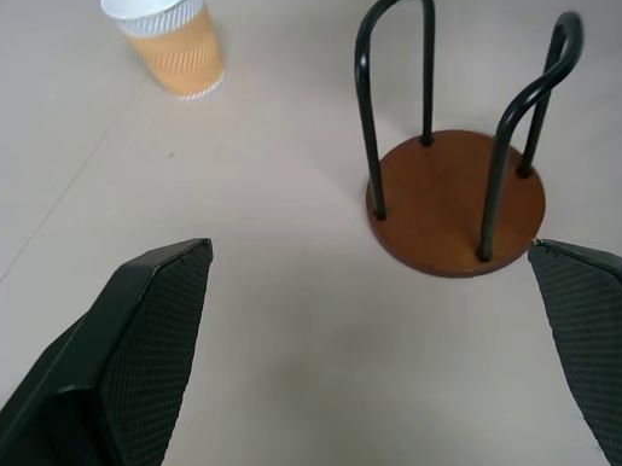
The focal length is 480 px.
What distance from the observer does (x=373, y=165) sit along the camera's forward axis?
0.24 m

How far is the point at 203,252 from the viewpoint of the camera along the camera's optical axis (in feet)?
0.34

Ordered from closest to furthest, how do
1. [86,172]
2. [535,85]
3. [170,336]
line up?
[170,336] → [535,85] → [86,172]

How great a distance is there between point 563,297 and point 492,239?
0.15m

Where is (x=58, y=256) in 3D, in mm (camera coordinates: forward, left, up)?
(332, 175, -16)

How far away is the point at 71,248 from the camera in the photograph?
0.33 metres

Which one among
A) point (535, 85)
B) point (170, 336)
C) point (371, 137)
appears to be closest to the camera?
point (170, 336)

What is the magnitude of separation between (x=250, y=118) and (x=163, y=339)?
0.30 metres

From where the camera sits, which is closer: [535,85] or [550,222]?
[535,85]

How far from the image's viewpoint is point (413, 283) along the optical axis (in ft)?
0.88

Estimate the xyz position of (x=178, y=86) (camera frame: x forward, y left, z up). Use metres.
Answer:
(0.378, 0.106, 0.117)

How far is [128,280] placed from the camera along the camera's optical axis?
75 millimetres

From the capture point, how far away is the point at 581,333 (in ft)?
0.28

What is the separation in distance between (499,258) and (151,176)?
0.24m

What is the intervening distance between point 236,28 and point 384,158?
21.1 cm

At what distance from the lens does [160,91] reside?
1.311 feet

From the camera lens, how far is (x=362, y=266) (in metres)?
0.28

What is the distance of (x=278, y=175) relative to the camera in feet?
1.07

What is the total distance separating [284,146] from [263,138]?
19 mm

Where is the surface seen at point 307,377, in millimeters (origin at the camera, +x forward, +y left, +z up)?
(233, 2, -70)

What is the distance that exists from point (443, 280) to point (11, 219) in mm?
318

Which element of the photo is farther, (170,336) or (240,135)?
(240,135)

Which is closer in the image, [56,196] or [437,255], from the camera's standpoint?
[437,255]
